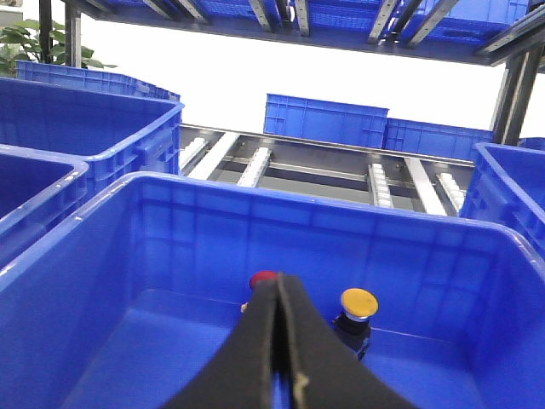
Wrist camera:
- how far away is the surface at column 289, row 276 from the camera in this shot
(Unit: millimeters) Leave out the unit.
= 114
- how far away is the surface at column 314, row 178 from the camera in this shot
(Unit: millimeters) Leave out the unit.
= 1048
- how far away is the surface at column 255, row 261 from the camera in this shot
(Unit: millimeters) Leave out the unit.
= 475
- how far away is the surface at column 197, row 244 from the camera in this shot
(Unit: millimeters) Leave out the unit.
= 479
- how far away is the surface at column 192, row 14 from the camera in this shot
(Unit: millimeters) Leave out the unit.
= 1257
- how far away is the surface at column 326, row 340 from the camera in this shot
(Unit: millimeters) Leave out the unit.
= 82
